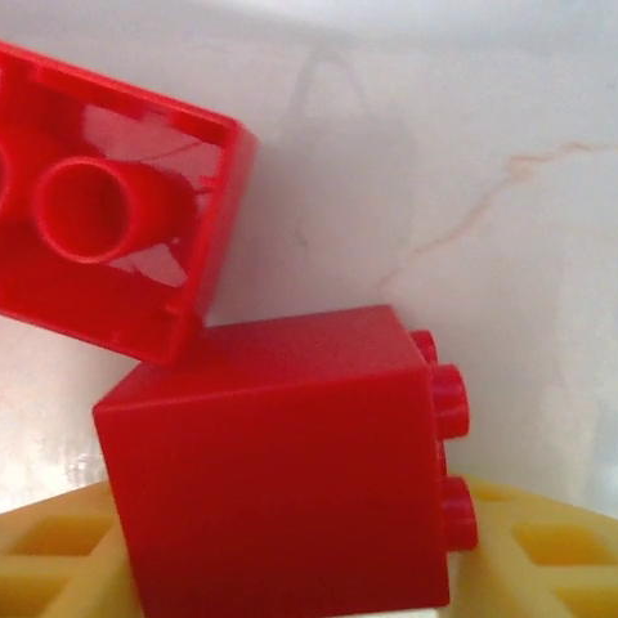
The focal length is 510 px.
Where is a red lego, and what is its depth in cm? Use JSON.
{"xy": [281, 483], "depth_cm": 5.8}
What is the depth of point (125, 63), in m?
0.08
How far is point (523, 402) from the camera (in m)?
0.09
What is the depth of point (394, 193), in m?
0.08
